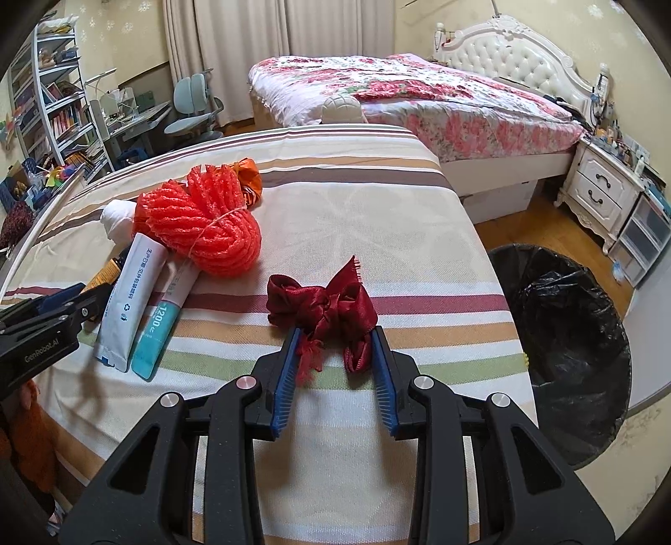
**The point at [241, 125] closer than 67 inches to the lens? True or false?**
False.

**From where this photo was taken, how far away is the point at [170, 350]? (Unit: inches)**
4.9

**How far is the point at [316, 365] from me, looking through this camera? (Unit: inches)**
4.6

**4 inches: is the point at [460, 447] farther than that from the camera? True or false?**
False.

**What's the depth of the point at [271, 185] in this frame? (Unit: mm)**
229

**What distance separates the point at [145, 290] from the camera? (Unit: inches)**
5.4

